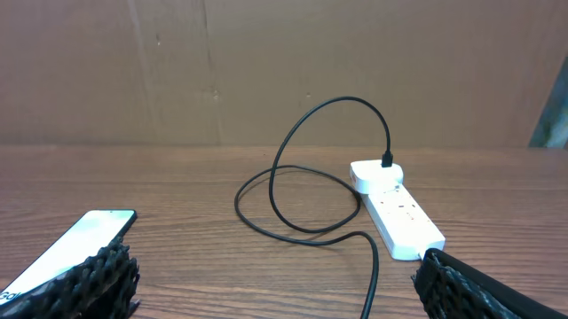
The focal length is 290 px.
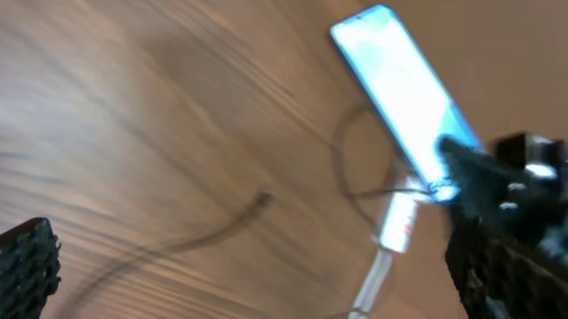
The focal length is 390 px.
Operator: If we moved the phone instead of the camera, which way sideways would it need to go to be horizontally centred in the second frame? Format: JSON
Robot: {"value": "left"}
